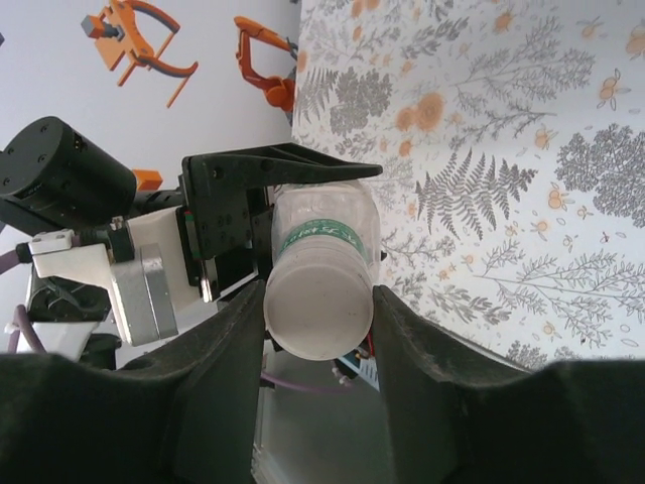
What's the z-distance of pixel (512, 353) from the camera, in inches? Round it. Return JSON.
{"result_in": 16}
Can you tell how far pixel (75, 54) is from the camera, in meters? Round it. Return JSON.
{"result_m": 0.64}
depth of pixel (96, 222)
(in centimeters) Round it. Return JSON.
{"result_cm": 26}
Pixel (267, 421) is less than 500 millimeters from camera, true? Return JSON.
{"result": false}
